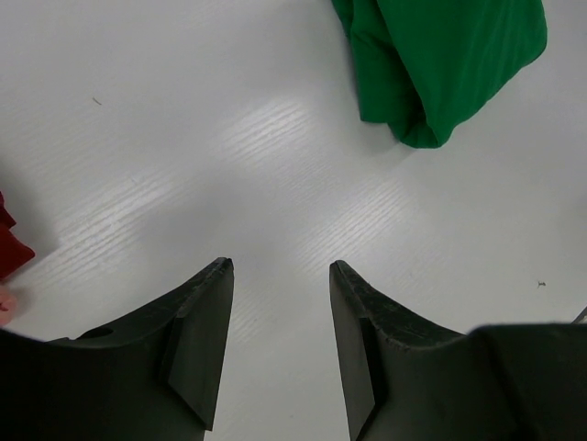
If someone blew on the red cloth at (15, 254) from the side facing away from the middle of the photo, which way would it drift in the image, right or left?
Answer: right
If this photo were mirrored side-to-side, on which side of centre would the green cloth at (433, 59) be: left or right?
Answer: left
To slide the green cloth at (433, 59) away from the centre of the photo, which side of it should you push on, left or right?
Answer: left
